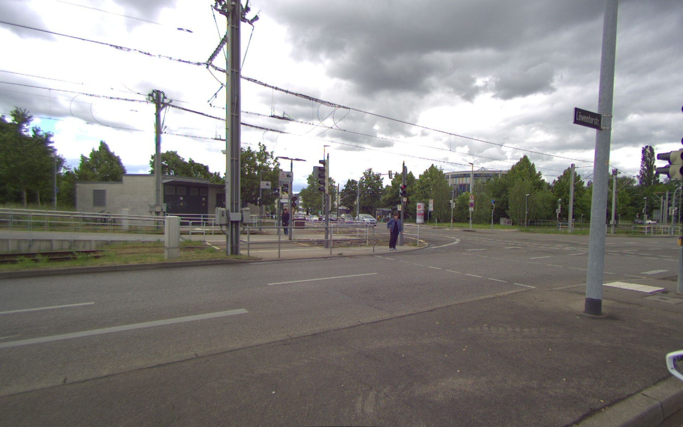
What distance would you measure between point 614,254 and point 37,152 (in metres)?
35.1

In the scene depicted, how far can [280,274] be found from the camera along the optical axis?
822 centimetres

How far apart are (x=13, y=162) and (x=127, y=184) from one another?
6.76m

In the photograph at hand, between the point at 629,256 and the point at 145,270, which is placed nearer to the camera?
the point at 145,270

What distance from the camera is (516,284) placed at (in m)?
7.62

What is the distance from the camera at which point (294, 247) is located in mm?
14073

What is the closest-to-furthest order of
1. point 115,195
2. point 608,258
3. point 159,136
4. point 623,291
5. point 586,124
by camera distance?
point 586,124
point 623,291
point 608,258
point 159,136
point 115,195

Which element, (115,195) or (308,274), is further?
(115,195)

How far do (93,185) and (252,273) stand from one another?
27.4 meters

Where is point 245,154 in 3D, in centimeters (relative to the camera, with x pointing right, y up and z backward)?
(-890, 536, -3167)

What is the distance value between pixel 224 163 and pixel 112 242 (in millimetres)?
6571

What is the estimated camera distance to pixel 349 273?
326 inches

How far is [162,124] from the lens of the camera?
785 inches

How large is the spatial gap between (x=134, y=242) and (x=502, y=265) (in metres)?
13.4

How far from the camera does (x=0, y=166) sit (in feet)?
82.8

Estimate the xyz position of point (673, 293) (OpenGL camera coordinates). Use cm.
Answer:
(648, -146, -689)

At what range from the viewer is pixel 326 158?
15.1 m

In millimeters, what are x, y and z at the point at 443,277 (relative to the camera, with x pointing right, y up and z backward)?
(2360, -1393, -8349)

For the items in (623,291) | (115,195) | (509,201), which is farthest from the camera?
(509,201)

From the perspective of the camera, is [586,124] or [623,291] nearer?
[586,124]

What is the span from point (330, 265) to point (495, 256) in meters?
6.56

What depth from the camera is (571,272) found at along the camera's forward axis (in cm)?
947

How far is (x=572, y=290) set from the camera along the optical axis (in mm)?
7034
